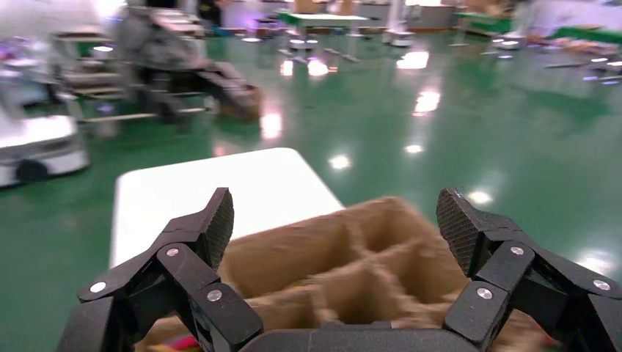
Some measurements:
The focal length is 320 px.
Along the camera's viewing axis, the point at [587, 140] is 2.73 metres out.
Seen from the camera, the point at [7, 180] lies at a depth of 1.78 metres.
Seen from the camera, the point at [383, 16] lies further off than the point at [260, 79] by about 2.01 metres.
